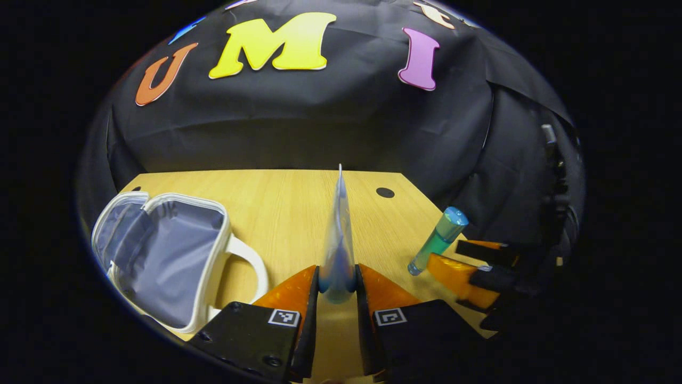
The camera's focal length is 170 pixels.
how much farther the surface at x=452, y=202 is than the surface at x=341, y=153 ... 141 millimetres
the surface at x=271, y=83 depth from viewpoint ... 318 millimetres
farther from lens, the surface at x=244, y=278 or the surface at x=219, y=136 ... the surface at x=219, y=136
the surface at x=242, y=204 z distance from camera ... 331 millimetres
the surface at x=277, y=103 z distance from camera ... 356 millimetres
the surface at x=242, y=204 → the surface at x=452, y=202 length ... 776 millimetres
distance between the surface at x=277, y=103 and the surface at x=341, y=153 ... 250 millimetres
